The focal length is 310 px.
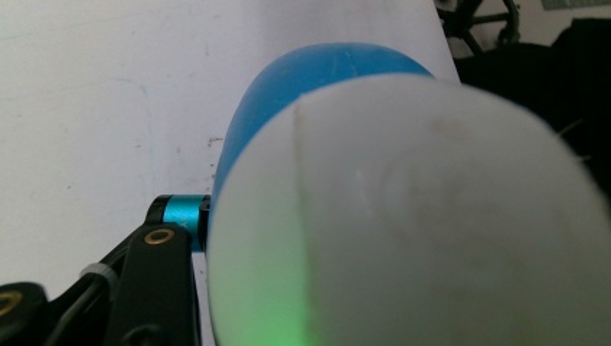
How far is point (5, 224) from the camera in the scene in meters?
0.278

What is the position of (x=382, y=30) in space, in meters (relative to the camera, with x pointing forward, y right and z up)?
(0.312, 0.077, 0.142)

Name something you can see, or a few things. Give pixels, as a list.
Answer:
- white cap [409,216]

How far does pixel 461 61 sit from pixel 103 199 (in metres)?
0.450

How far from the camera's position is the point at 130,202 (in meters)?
0.281

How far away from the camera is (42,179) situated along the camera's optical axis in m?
0.288

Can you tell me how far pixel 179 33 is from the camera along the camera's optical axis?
0.319 meters

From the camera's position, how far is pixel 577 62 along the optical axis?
1.197 ft

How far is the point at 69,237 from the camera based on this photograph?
0.901 feet

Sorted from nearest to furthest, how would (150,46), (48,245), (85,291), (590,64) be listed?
(85,291), (48,245), (150,46), (590,64)

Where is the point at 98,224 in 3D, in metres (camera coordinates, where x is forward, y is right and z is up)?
(0.277, -0.184, -0.045)

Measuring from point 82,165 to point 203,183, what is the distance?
0.386 feet

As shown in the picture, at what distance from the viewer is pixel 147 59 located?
0.314 meters

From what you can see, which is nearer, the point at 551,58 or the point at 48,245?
the point at 48,245

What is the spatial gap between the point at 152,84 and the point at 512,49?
0.439 metres

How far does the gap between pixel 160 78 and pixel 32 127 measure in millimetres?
131

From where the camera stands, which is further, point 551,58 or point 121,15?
point 551,58

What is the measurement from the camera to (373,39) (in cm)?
31.0
